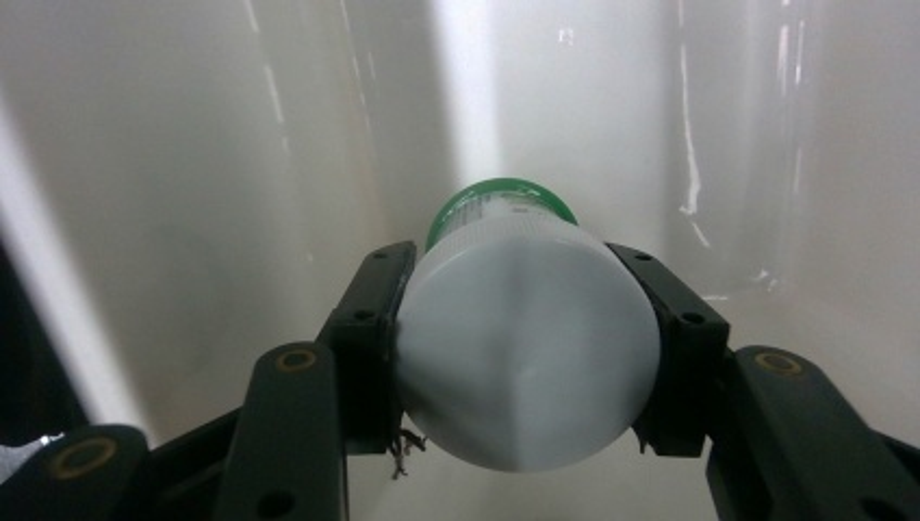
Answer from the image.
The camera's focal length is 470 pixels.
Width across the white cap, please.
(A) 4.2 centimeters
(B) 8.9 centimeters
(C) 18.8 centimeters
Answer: (A)
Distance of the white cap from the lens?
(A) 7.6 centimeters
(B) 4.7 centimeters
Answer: (A)
